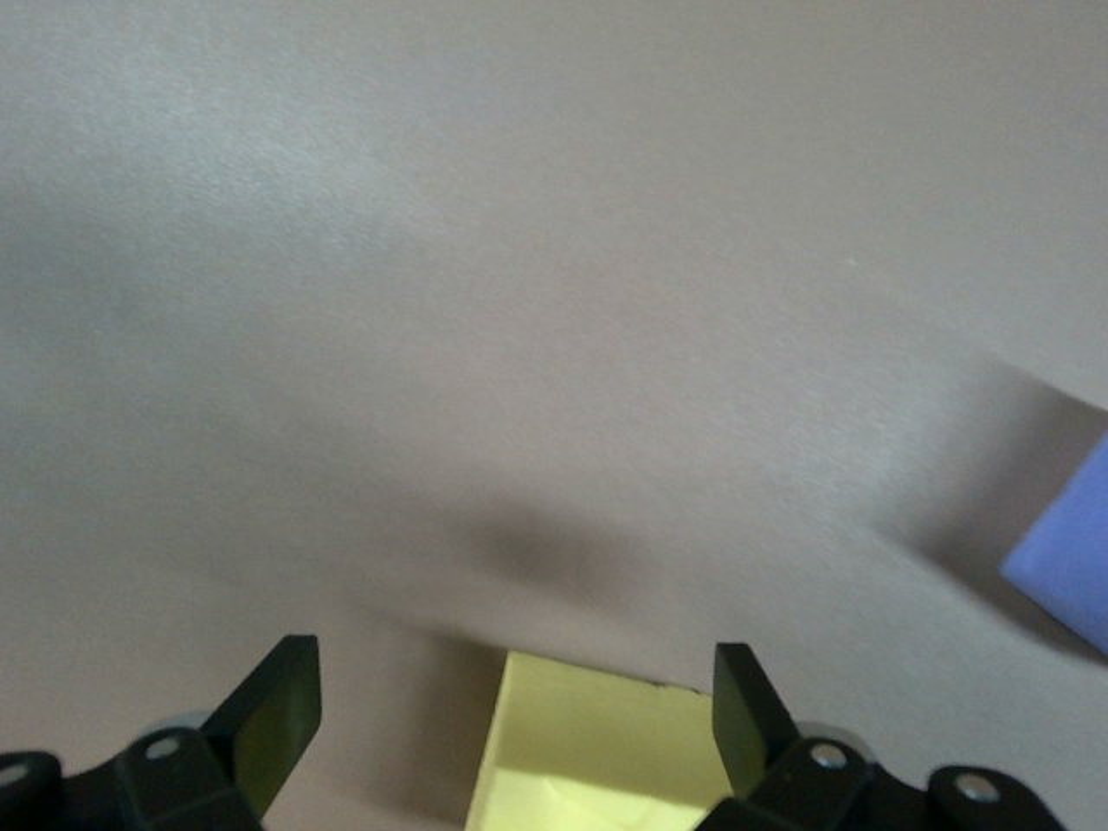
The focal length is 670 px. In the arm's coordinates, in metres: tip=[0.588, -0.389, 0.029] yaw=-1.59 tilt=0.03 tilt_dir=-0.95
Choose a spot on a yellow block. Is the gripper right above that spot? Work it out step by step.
Yellow block: at (591, 752)
Spot straight below the gripper: (522, 624)
Offset right in the picture ≈ 0.017 m
Offset up in the picture ≈ -0.012 m
Picture right, in the arm's axes = (cos(yaw), sin(yaw)) = (cos(-1.59), sin(-1.59)) = (-0.019, -1.000)
Picture up, in the arm's axes = (-sin(yaw), cos(yaw)) = (1.000, -0.019)
Move = offset right × picture right + offset up × picture up = 0.017 × (-0.019, -1.000) + (-0.012) × (1.000, -0.019) = (-0.012, -0.017) m
New position = tip + move = (0.588, -0.389) + (-0.012, -0.017) = (0.576, -0.406) m
Length of the move = √((-0.012)² + (-0.017)²) = 0.021 m
Lined up (within 0.02 m)? 0.021 ≥ 0.02, so no
